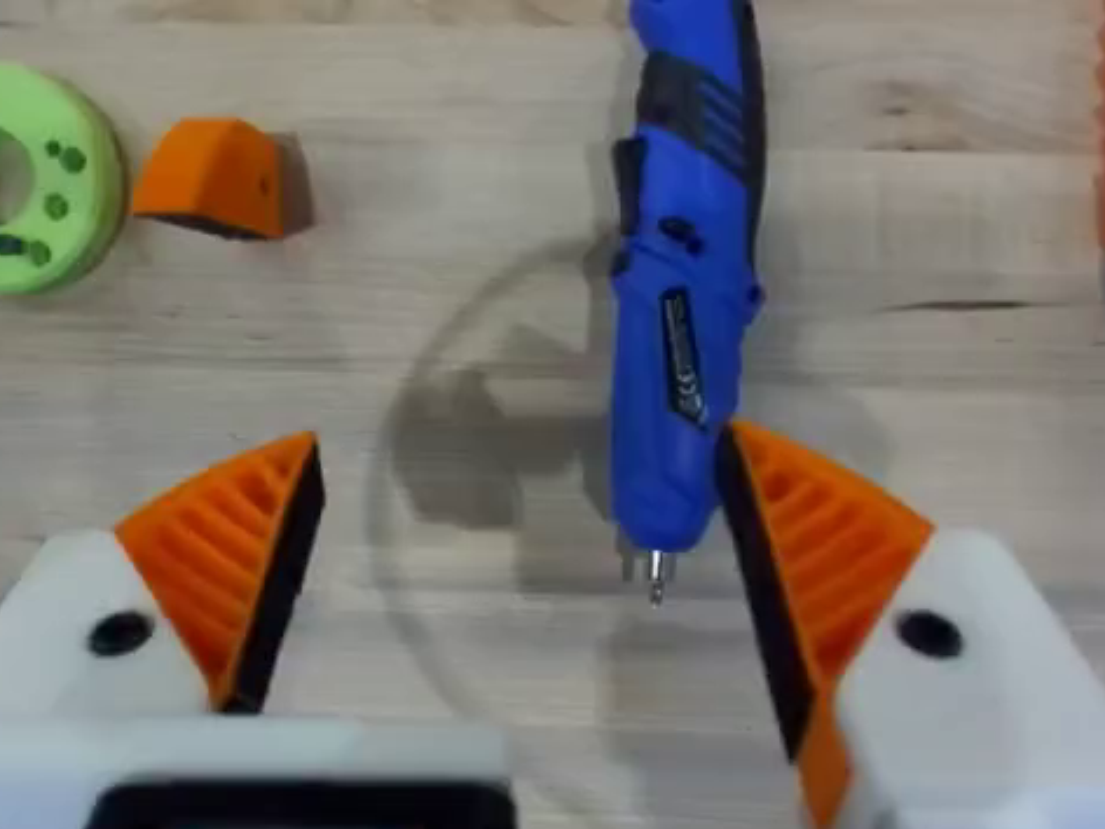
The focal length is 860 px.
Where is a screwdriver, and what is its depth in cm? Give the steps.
Pixel: (682, 279)
Edge pixels: (614, 293), (759, 296)
Size in pixels = sqrt((759 - 614)^2 + (296 - 293)^2) = 145 px
Physical size ≈ 5.3 cm
Depth = focal length * physical size / size in pixels = 860 * 5.3 / 145 = 31.4 cm
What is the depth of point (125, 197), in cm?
35.0
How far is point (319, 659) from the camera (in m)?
0.36
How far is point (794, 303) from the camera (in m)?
0.34
